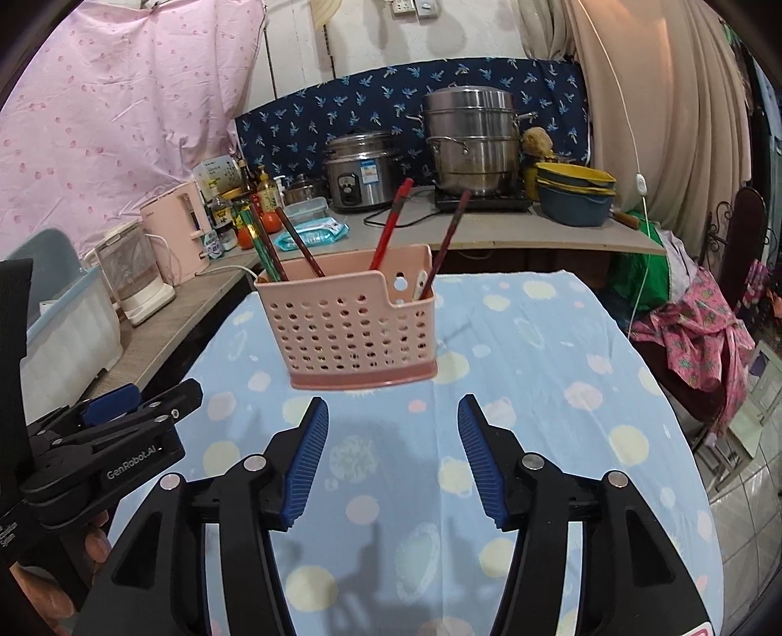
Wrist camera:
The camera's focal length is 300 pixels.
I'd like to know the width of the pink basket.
Roughly 7.0 inches
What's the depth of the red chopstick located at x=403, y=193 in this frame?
Roughly 11.4 inches
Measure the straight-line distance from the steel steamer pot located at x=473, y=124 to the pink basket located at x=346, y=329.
Roughly 26.6 inches
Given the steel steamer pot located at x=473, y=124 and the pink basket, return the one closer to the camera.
The pink basket
